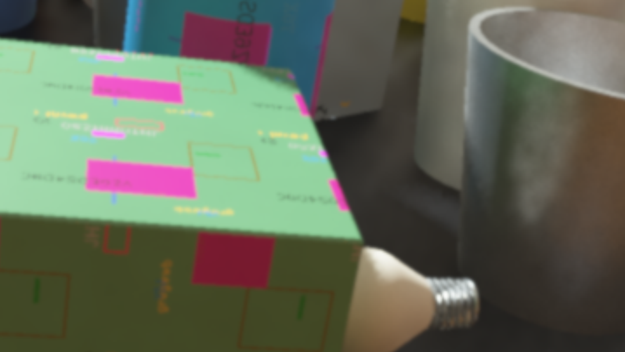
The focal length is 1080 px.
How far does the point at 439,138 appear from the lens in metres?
0.417

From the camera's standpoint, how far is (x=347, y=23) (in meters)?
0.447

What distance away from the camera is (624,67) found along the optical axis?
1.214 ft

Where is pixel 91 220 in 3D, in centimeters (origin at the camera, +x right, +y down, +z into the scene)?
(-4.7, 0.9, 22.9)

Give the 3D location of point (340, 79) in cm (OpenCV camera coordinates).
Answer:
(1.2, -4.1, 45.8)

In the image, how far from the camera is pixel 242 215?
0.243 meters

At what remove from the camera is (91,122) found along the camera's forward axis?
0.906ft

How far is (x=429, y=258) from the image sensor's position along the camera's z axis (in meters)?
0.362

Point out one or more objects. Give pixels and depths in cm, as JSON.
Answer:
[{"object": "bulb", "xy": [401, 305], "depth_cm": 28.6}]

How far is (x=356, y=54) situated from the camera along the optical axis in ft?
1.504

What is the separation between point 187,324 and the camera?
0.800ft
